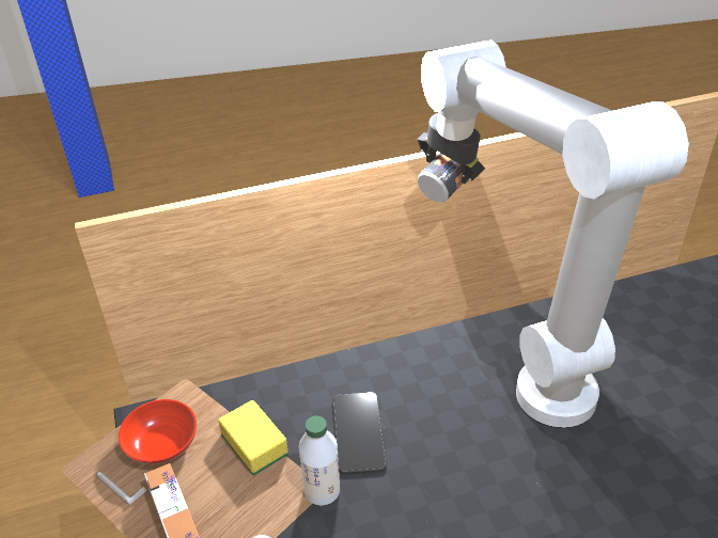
distance from the sponge at pixel (253, 437) to the surface at (551, 379)?
a) 1.6 feet
b) 2.3 feet
Answer: a)
Say whether the sponge at pixel (253, 437) is located less than 5.5 feet from the camera that shot this.
a) Yes
b) No
Answer: a)
Please determine how far apart the surface at (172, 216) and the hex key at pixel (121, 491) are.
a) 3.9 feet
b) 1.8 feet
Answer: b)
what is distance between the bottle at pixel (320, 462) and the bowl at pixel (157, 431)
a) 2.0 feet
b) 1.1 feet
c) 0.6 feet
Answer: b)
